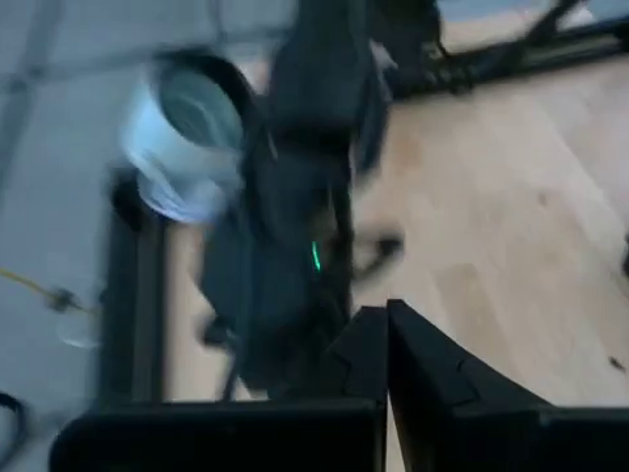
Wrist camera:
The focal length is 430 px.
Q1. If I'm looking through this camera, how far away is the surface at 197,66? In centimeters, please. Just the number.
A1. 46.7

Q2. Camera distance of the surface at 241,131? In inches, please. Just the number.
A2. 18.6

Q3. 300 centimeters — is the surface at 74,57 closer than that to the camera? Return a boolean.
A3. True

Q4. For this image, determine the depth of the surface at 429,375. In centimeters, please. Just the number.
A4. 6.7

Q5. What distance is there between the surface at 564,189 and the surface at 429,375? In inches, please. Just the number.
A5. 21.0

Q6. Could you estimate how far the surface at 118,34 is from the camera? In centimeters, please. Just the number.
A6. 256.8

